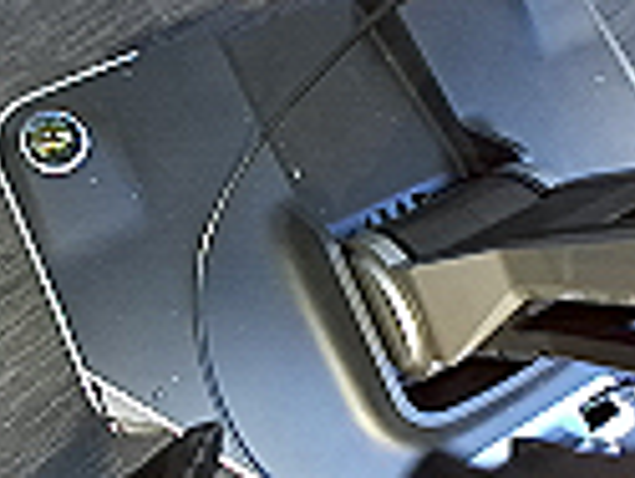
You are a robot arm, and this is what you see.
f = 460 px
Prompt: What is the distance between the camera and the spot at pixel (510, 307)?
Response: It's roughly 266 millimeters from the lens.

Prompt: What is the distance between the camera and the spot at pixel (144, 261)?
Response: It's roughly 378 millimeters from the lens.

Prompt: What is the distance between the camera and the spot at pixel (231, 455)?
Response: It's roughly 362 millimeters from the lens.

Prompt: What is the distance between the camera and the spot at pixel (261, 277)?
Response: It's roughly 396 millimeters from the lens.

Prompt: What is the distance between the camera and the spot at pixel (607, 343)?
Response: It's roughly 234 millimeters from the lens.

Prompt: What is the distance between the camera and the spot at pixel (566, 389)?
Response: It's roughly 436 millimeters from the lens.

